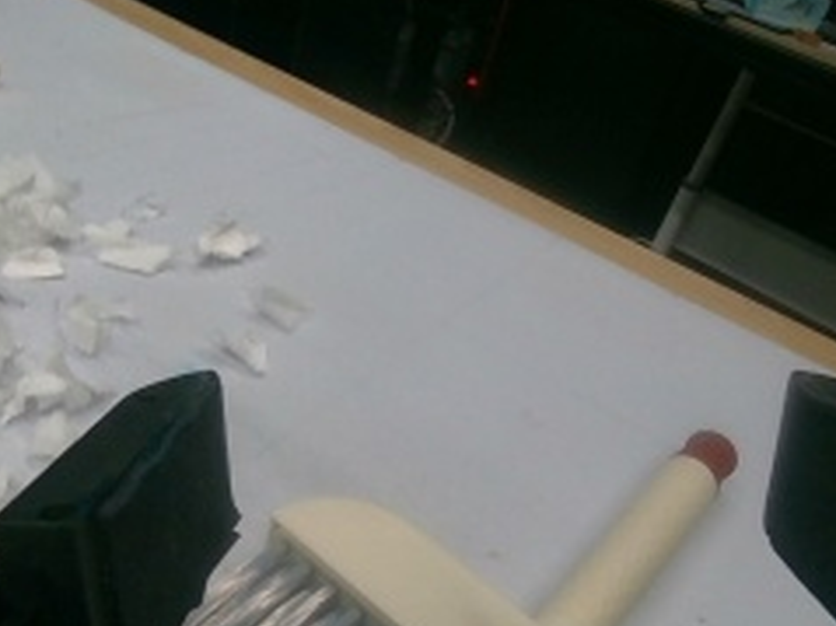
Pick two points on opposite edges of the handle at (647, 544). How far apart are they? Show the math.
Real size ~ 2.0 cm
Edge pixels: (621, 522), (667, 560)
Size in pixels = sqrt((667 - 621)**2 + (560 - 522)**2) = 60 px
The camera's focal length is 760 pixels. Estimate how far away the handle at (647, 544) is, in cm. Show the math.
Depth = focal length * real size / size in pixels = 760 * 2.0 / 60 = 25.3 cm
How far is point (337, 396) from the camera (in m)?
0.296
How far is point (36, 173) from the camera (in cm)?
36.0
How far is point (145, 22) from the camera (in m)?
0.589
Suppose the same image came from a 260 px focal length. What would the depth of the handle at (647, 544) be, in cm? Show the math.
Depth = focal length * real size / size in pixels = 260 * 2.0 / 60 = 8.7 cm
